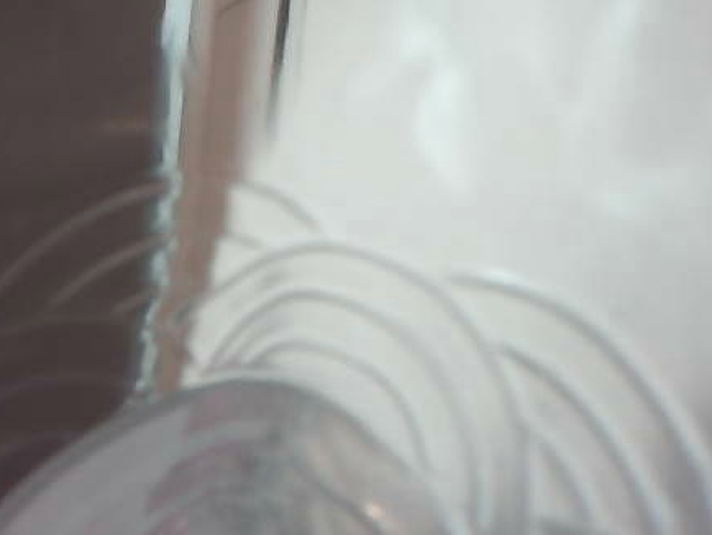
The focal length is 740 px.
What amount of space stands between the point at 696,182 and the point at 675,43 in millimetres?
34

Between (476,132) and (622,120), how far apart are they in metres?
0.055

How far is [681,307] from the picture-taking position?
16.7cm

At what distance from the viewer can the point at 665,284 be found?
171 millimetres

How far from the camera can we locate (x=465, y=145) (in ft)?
0.769

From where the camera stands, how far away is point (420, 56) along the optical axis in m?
0.258

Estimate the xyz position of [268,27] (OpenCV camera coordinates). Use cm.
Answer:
(-4.4, -12.0, 36.7)

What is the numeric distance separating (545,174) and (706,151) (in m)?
0.047

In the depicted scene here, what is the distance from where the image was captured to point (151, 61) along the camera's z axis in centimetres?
45.2

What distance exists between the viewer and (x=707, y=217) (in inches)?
6.42

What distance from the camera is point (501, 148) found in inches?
8.67

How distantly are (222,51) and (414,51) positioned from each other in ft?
0.616

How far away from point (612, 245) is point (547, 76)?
0.054 m

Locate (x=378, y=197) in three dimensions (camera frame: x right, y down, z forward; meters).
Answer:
(0.008, -0.026, 0.275)

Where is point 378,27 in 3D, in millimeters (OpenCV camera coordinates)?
(9, -92, 283)

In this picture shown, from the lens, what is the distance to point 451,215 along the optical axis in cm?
23.8

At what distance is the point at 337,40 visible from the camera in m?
0.310
